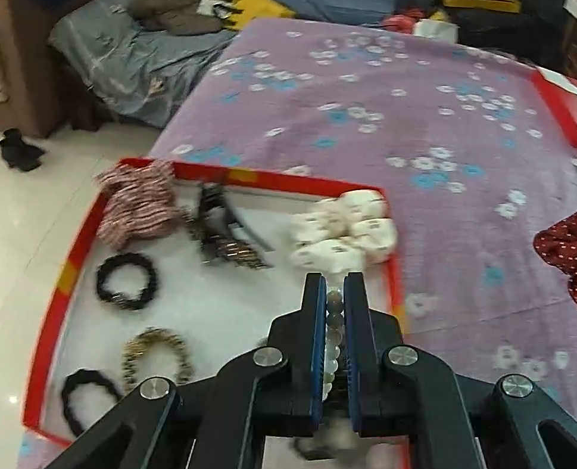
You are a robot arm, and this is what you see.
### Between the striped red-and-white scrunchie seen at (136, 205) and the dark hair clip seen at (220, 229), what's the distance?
82mm

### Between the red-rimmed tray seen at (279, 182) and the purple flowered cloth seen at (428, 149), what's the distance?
208mm

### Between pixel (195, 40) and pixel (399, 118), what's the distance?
1180mm

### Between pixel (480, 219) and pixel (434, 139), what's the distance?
139mm

